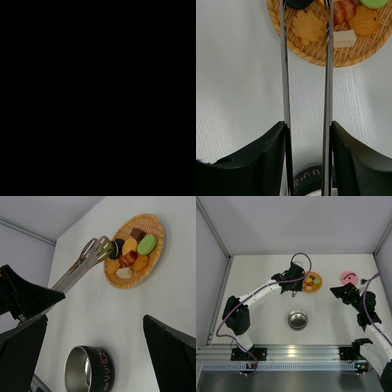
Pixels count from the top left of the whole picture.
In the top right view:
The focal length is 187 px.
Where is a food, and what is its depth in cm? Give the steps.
Position in the image: (342, 11)
Edge pixels: (333, 15), (356, 5)
Apparent size = sqrt((356 - 333)**2 + (15 - 5)**2) = 25 px
Actual size ~ 3.1 cm
Depth = focal length * actual size / apparent size = 187 * 3.1 / 25 = 23.2 cm
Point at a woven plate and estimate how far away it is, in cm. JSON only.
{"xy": [351, 59], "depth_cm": 25.5}
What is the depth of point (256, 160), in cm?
7.4
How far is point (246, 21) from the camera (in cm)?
25.2
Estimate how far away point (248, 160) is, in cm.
7.3
